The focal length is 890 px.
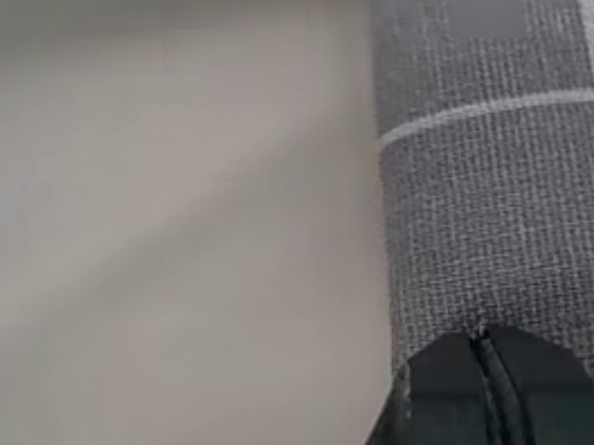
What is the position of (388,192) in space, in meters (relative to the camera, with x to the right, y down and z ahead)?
(0.012, -0.004, 0.114)

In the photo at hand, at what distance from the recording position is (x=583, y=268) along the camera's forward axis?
96 mm

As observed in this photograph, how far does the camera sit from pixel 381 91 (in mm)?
122

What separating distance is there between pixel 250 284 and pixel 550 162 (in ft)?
0.17

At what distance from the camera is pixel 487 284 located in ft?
0.32

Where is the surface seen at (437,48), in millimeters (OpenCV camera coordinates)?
(19, -23, 116)

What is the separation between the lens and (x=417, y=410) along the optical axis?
2.88 inches

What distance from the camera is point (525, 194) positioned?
102 millimetres

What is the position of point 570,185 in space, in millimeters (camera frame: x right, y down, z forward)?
(32, -4, 101)

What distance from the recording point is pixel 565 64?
11.0 cm

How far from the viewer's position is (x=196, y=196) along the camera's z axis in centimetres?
14.8

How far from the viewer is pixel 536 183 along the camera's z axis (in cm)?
10.2

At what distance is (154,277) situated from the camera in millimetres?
138
